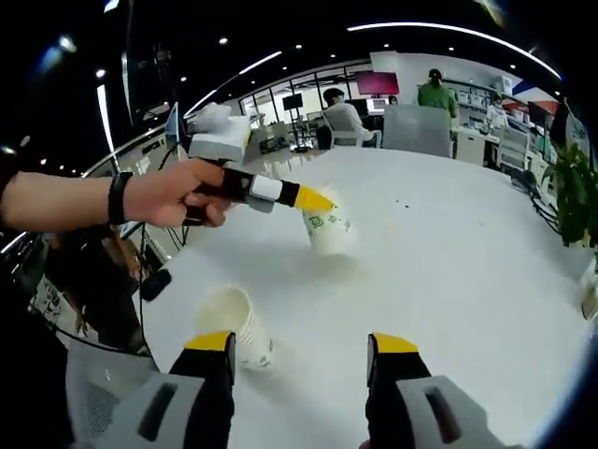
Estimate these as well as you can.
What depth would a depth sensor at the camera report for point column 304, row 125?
about 459.6 cm
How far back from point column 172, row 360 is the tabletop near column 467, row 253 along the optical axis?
about 4.5 cm
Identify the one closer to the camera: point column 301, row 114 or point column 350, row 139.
point column 350, row 139
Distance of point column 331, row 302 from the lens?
about 28.1 cm
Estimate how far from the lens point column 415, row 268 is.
about 28.9 cm
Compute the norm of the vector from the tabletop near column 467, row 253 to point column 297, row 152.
about 462.6 cm
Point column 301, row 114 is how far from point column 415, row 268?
about 579.5 cm
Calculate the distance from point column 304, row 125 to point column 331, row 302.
about 533.9 cm
